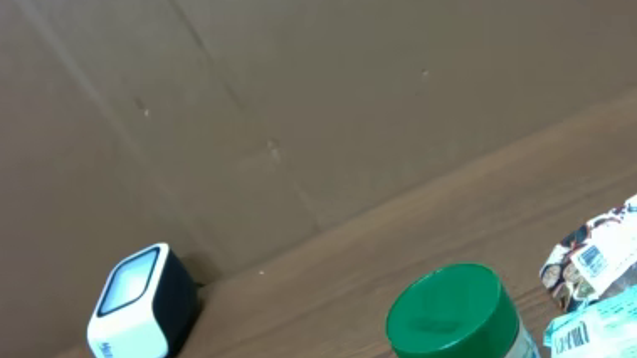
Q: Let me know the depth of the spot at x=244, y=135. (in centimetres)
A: 64 cm.
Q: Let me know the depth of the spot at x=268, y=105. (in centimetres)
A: 62 cm.
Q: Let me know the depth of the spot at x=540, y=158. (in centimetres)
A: 53 cm.
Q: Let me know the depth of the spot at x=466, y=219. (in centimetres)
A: 51 cm.
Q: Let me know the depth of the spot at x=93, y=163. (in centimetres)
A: 68 cm.
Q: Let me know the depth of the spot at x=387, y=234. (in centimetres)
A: 57 cm.
